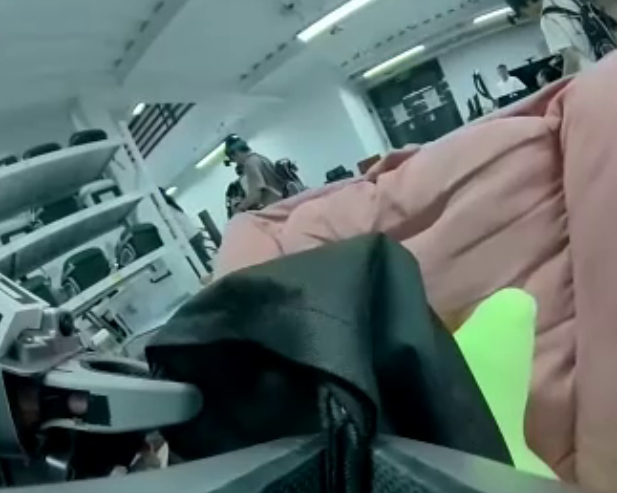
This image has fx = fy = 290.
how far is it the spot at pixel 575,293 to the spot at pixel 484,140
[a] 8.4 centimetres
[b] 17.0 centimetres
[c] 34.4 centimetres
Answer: b
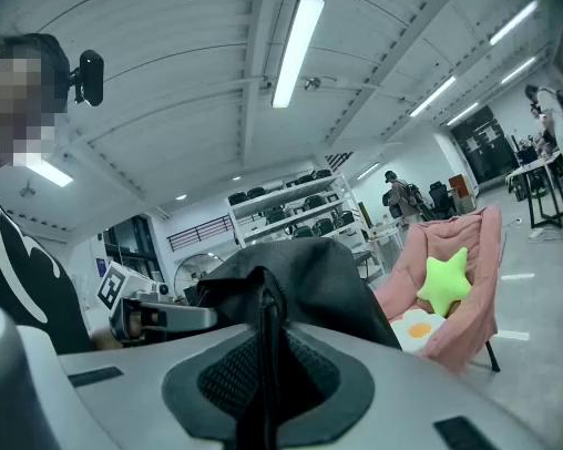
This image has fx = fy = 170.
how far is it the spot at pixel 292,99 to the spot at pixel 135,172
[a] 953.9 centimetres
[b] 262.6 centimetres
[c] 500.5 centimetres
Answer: b
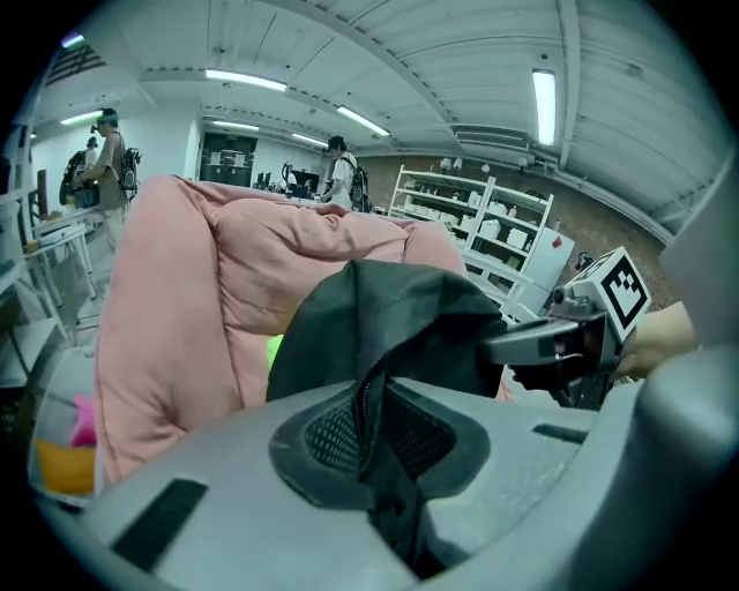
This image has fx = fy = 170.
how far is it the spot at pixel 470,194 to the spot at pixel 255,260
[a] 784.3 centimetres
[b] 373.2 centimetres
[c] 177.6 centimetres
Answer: b
